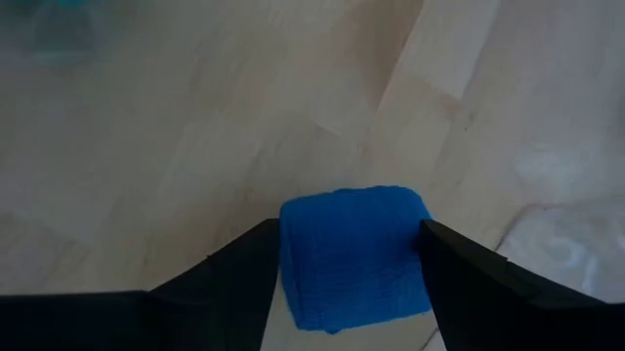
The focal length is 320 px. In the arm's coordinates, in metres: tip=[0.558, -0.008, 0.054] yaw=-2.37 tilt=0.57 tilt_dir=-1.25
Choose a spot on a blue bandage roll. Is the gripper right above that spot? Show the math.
Blue bandage roll: at (354, 255)
Going straight down, the gripper lands at: (346, 230)
Gap right in the picture ≈ 0.002 m
Gap up in the picture ≈ -0.008 m
Picture right, in the arm's axes = (cos(yaw), sin(yaw)) = (cos(-2.37), sin(-2.37)) = (-0.717, -0.697)
Picture up, in the arm's axes = (-sin(yaw), cos(yaw)) = (0.697, -0.717)
Move = gap right × picture right + gap up × picture up = 0.002 × (-0.717, -0.697) + (-0.008) × (0.697, -0.717) = (-0.007, 0.004) m
New position = tip + move = (0.558, -0.008) + (-0.007, 0.004) = (0.551, -0.004) m
Distance to move = √((-0.007)² + 0.004²) = 0.008 m
Lined up (within 0.02 m)? 0.008 < 0.02, so yes
